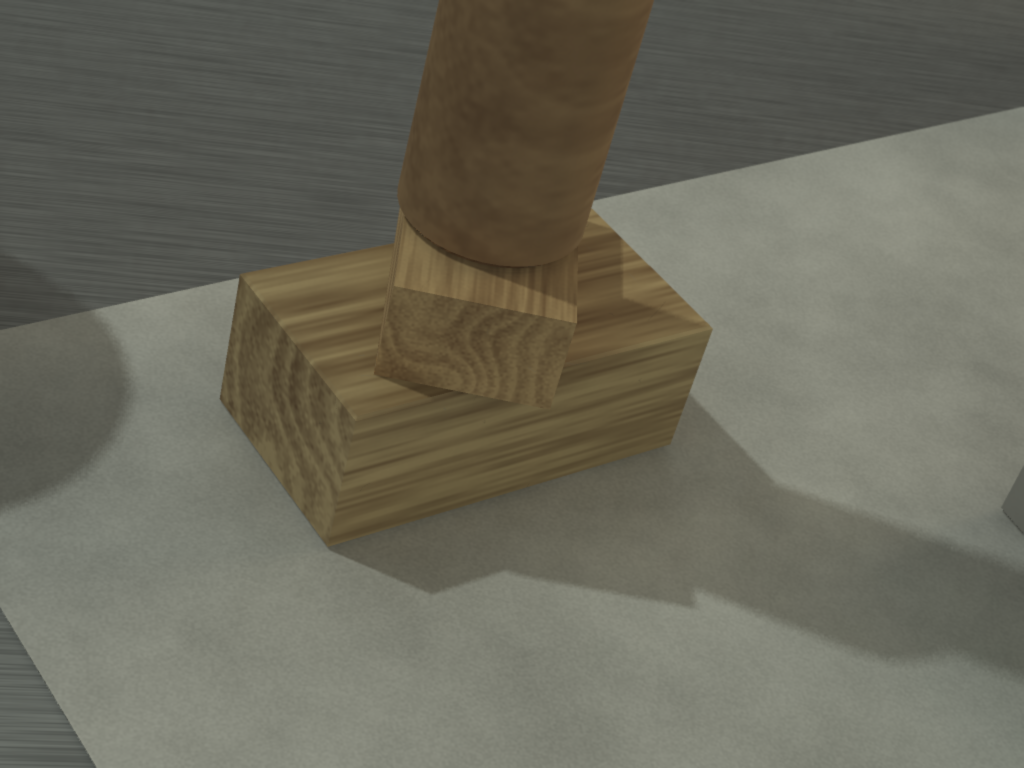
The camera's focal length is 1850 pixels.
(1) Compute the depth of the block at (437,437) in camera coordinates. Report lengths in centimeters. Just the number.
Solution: 34.4
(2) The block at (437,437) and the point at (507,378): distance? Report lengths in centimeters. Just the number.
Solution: 1.9
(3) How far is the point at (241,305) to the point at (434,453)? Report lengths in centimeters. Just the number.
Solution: 4.7
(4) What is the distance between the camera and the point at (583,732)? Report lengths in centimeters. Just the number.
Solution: 32.6
